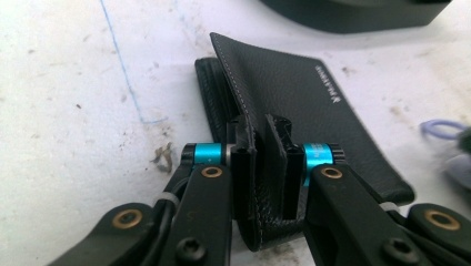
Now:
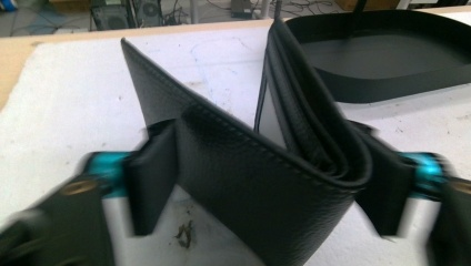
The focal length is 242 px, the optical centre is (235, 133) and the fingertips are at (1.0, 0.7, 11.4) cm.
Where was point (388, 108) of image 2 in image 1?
[359, 41]
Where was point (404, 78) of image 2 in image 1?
[379, 10]
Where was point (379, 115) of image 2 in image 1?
[352, 46]
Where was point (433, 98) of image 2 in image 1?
[396, 36]
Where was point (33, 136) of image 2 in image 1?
out of view
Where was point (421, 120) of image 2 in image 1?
[387, 54]
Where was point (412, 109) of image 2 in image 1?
[380, 43]
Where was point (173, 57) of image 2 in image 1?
out of view
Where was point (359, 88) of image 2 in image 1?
[335, 16]
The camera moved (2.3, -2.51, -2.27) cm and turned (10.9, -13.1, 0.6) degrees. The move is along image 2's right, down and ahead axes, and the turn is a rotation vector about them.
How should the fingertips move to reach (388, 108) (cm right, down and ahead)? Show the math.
Same point in image 1: (359, 41)
Lens distortion: small
With the camera's turn undone = (359, 41) rotated by (-10.9, 13.1, -0.6) degrees = (428, 79)
Shift in x = 428 − 388 = 40 px
Pixels from centre = 428 − 235 = 193 px
Depth = (focal length × move right − pixels from centre × move ahead) / shift = (242 × 2.3 − 193 × (-2.27)) / 40 = (556.6 − (-438.11)) / 40 = 994.71 / 40 = 24.9 cm
Right of the camera = (x − centre x) × depth / focal length = (388 − 235) × 24.9 / 242 = 15.7 cm
Down from the camera = (y − centre y) × depth / focal length = (108 − 133) × 24.9 / 242 = -2.6 cm
Offset = (right, down, depth) − fingertips = (15.7, -2.6, 24.9) − (1.0, 0.7, 11.4) = (14.7, -3.3, 13.5) cm
Would closing now pinch that exact spot? no
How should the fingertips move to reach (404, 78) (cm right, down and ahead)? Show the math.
Same point in image 1: (379, 10)
Lens distortion: small
With the camera's turn undone = (379, 10) rotated by (-10.9, 13.1, -0.6) degrees = (449, 46)
Shift in x = 449 − 404 = 45 px
Pixels from centre = 449 − 235 = 214 px
Depth = (focal length × move right − pixels from centre × move ahead) / shift = (242 × 2.3 − 214 × (-2.27)) / 45 = (556.6 − (-485.78)) / 45 = 1042.38 / 45 = 23.2 cm
Right of the camera ≈ 16.4 cm
Down from the camera ≈ -5.3 cm
Offset = (right, down, depth) − fingertips = (16.4, -5.3, 23.2) − (1.0, 0.7, 11.4) = (15.4, -6.0, 11.8) cm
Would closing now pinch that exact spot? no
